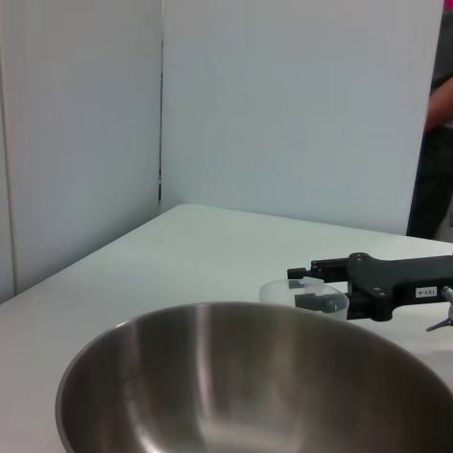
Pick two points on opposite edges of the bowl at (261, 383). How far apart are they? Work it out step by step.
True size ≈ 21.2 cm
Edges: (61, 381), (442, 381)
Size in pixels = 442 - 61 = 381 px
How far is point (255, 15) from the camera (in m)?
0.848
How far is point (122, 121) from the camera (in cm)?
82.2
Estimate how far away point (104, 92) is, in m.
0.764
